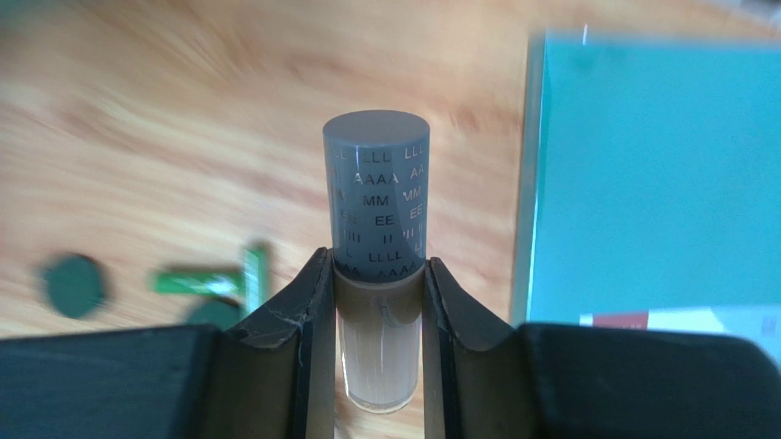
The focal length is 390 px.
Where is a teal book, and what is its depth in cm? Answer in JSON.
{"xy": [649, 203], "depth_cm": 30.1}
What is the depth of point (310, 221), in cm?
30.9
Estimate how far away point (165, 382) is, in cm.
3.1
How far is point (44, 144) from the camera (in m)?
0.29
